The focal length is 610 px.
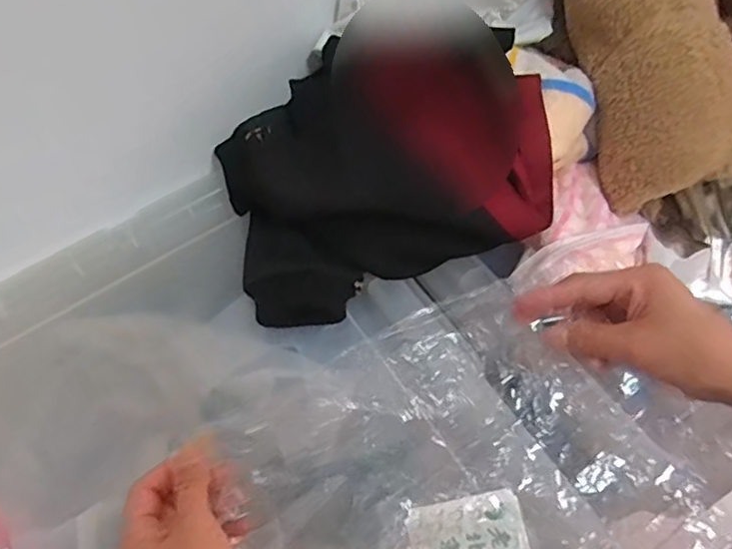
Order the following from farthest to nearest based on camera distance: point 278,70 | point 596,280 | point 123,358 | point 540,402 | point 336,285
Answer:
point 278,70 → point 123,358 → point 336,285 → point 540,402 → point 596,280

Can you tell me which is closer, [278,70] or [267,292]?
[267,292]

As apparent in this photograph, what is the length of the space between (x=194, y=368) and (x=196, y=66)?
332 millimetres

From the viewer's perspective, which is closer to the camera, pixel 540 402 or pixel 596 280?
pixel 596 280

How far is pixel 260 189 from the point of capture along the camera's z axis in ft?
1.680

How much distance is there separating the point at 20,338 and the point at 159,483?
259 millimetres

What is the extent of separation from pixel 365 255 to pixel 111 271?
0.243 m

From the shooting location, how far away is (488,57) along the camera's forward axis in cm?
42.9

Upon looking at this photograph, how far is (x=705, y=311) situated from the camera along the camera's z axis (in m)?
0.371

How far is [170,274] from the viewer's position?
56.4cm

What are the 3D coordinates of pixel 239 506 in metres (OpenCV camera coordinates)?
(-0.079, 0.144, 0.374)

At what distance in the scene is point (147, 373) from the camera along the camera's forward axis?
0.536m

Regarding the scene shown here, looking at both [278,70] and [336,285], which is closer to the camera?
[336,285]

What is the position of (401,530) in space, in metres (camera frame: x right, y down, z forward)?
(0.024, 0.176, 0.418)

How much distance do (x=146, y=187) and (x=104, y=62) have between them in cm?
14.4

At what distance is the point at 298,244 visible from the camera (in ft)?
1.668

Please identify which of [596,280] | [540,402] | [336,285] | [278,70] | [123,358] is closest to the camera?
[596,280]

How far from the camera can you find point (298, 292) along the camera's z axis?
0.486 m

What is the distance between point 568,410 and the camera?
0.440 meters

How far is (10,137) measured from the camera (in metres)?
0.680

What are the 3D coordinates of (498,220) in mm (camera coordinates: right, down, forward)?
(103, -42, 474)

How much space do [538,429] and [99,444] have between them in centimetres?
36.4

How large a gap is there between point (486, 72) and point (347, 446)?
0.286 meters
